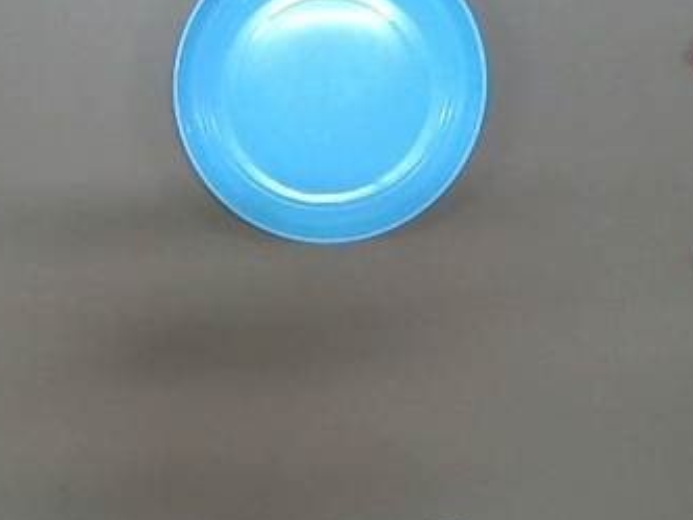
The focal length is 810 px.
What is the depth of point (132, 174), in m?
0.550
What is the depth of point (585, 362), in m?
0.577
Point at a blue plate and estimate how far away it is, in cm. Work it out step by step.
Location: (332, 84)
Opposite edges: (174, 85), (487, 85)
Span in pixels = 487 − 174 = 313 px
Physical span ≈ 19.7 cm
Depth = focal length × physical span ÷ span in pixels = 810 × 19.7 ÷ 313 = 51.0 cm
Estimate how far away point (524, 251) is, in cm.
55.9
